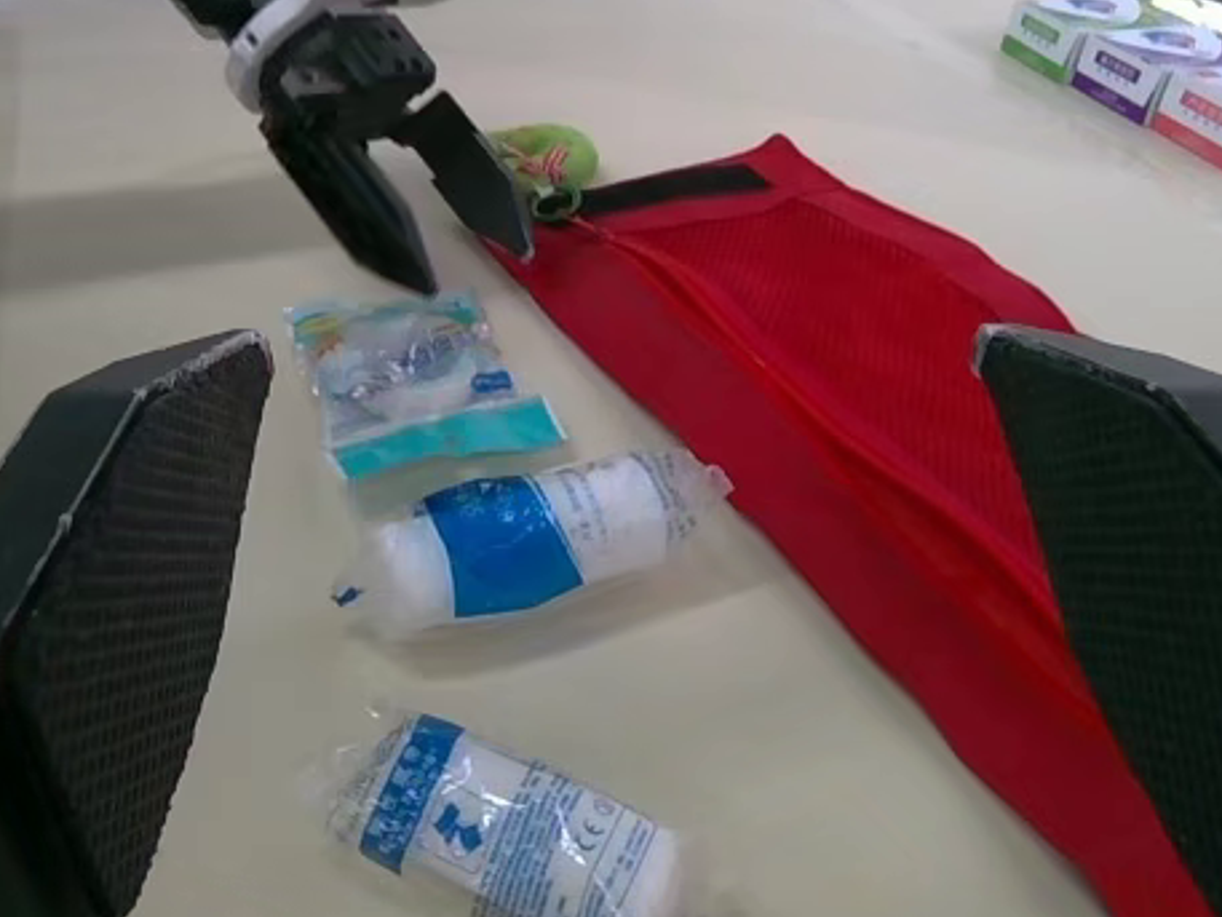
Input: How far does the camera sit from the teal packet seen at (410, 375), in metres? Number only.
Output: 0.365
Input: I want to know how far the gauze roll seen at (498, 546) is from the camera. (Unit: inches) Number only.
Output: 10.7
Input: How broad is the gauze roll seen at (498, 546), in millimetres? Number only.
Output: 34
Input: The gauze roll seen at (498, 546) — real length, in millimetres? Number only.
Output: 112
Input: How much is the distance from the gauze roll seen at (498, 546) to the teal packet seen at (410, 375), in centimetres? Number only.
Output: 10.6
